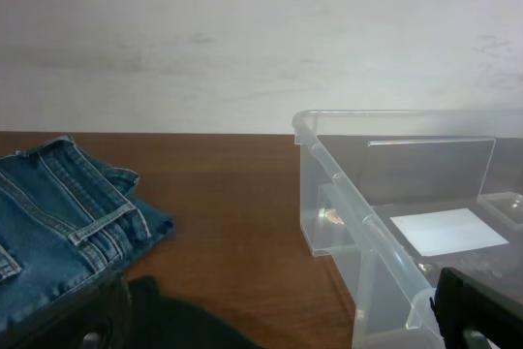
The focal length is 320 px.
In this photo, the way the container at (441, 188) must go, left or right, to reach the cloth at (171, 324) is left.
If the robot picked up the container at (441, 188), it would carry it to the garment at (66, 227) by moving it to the left in the frame.
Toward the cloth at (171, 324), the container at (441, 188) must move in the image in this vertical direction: down.
